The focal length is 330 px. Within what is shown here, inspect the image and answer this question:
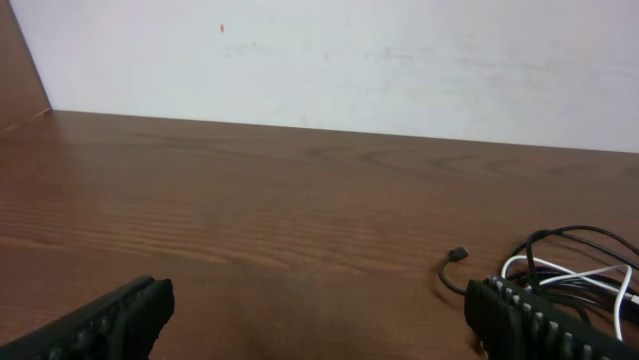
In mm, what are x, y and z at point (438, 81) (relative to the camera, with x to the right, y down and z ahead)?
(204, -172, 564)

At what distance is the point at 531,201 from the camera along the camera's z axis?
45.0cm

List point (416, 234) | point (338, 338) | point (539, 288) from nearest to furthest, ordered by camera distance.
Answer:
point (338, 338)
point (539, 288)
point (416, 234)

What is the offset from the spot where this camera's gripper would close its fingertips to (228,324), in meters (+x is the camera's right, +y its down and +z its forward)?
(-0.076, 0.085, 0.170)

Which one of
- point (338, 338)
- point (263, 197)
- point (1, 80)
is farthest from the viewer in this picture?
point (1, 80)

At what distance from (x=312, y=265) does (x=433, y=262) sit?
0.13m

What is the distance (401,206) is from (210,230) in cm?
23.7

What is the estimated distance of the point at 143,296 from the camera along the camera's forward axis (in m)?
0.08

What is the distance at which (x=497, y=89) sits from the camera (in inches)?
22.31

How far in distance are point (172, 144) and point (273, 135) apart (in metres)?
0.17

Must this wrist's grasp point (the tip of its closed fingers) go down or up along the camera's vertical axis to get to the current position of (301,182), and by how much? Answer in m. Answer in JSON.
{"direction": "up", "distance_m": 0.031}

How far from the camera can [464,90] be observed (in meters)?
0.57

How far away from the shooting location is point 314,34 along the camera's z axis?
0.53 m

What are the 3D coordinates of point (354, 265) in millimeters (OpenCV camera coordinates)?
(33, 86, 329)

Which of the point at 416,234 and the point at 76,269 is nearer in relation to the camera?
the point at 76,269

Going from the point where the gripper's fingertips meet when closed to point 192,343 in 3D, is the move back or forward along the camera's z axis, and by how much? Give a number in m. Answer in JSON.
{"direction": "forward", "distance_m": 0.155}

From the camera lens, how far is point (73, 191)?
1.334 ft

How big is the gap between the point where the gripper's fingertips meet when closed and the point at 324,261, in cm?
24.2

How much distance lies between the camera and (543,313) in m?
0.07

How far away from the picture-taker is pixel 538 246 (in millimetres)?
370

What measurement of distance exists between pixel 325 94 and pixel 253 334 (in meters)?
0.43

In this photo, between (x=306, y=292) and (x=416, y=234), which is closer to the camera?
(x=306, y=292)

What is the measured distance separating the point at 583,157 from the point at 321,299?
57.6 cm

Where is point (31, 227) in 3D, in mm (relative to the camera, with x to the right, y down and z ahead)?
(-313, 51, 346)

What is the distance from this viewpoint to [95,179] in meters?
0.43

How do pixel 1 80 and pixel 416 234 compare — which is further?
pixel 1 80

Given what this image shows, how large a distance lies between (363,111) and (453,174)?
0.648 ft
